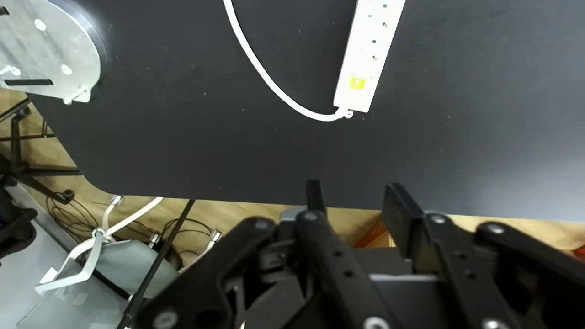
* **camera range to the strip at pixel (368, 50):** 419 millimeters.
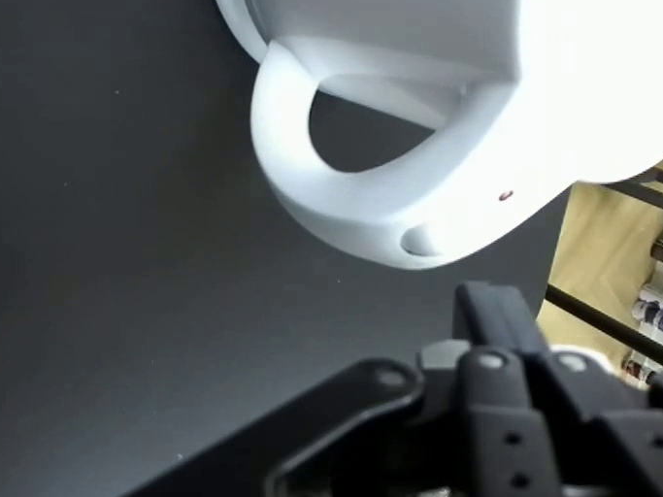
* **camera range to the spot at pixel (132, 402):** 376 millimeters.
